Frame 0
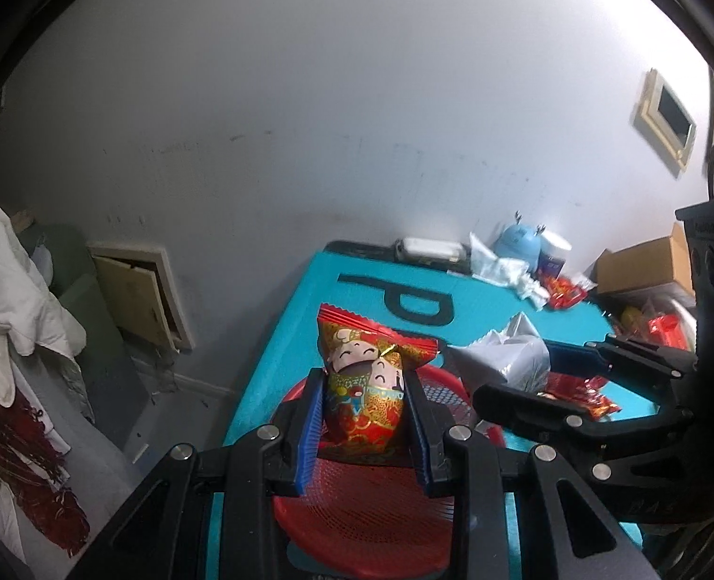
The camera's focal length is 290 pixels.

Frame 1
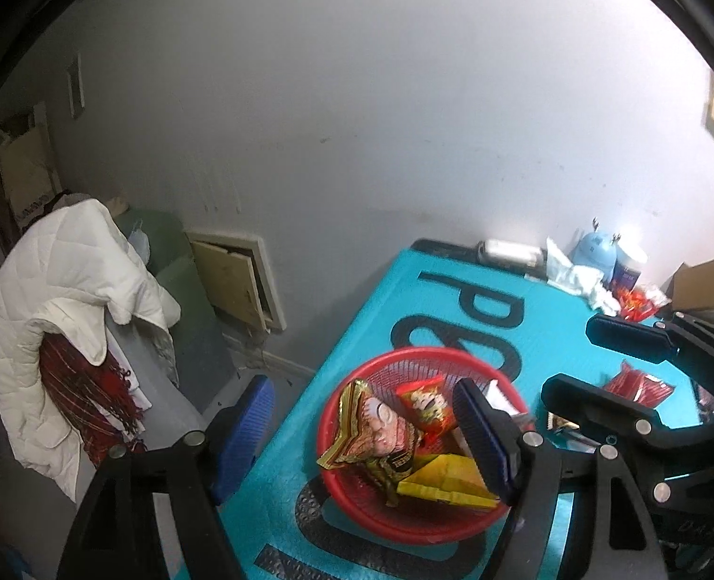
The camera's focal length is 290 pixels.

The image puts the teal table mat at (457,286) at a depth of 16.8 inches.
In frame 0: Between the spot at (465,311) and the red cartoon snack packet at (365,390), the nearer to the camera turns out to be the red cartoon snack packet at (365,390).
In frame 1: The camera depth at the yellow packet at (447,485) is 6.6 inches.
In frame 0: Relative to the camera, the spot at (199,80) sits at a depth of 15.5 inches.
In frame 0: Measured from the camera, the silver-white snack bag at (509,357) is 4.8 inches away.
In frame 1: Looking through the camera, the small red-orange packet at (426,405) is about 9.5 inches away.
